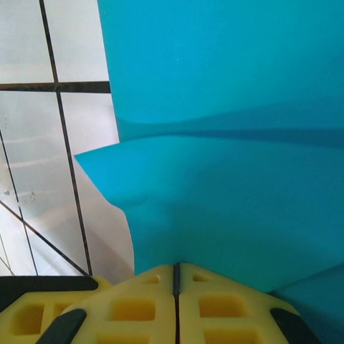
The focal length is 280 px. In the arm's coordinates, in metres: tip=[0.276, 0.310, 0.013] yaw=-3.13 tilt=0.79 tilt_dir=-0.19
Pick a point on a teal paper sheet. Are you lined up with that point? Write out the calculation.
Teal paper sheet: at (250, 201)
Spot straight below the gripper: (183, 275)
Offset right in the picture ~ 0.023 m
Offset up in the picture ~ 0.035 m
Picture right, in the arm's axes = (cos(yaw), sin(yaw)) = (cos(-3.13), sin(-3.13)) = (-1.000, -0.012)
Picture up, in the arm's axes = (-sin(yaw), cos(yaw)) = (0.012, -1.000)
Move = offset right * picture right + offset up * picture up = 0.023 * (-1.000, -0.012) + 0.035 * (0.012, -1.000) = (-0.023, -0.035) m
Target = tip + move = (0.276, 0.310) + (-0.023, -0.035) = (0.253, 0.275) m
Distance to move = sqrt((-0.023)**2 + (-0.035)**2) = 0.042 m
Lined up (within 0.02 m)? 0.042 >= 0.02, so no
